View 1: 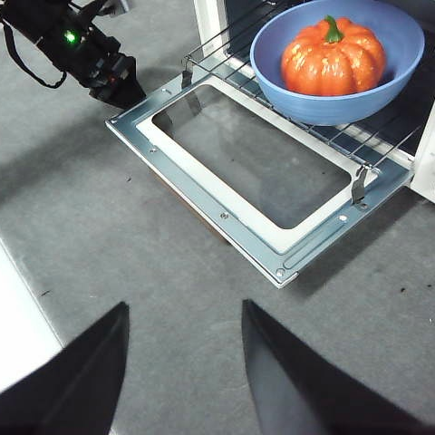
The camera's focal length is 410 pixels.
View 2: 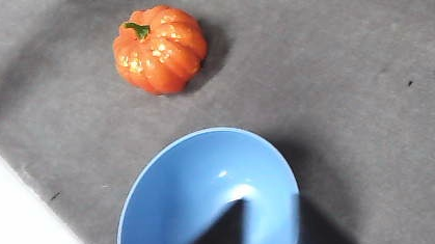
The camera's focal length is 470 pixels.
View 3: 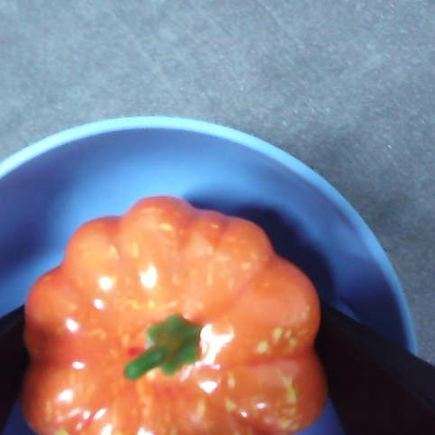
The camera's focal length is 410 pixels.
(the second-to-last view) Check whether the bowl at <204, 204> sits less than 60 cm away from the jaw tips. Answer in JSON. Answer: {"value": true}
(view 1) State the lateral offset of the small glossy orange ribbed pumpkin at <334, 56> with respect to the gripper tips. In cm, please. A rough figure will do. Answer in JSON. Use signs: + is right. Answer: {"right_cm": 12}
